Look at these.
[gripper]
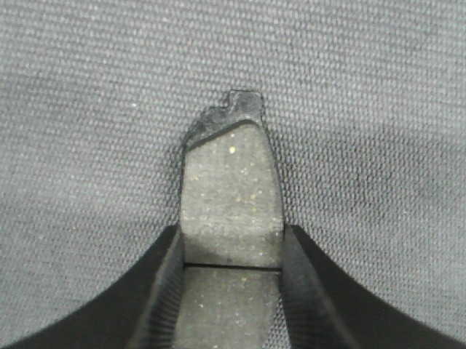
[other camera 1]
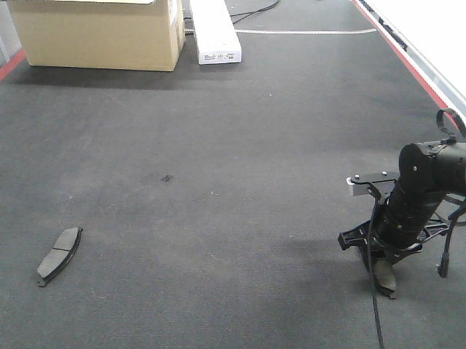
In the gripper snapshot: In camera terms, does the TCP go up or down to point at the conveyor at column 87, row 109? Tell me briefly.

Up, in its own frame.

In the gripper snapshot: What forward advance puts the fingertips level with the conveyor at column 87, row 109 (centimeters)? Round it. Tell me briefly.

Looks like 2 cm.

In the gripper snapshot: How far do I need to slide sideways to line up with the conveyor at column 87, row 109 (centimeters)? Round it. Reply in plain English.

For the conveyor at column 87, row 109: 5 cm to the left.

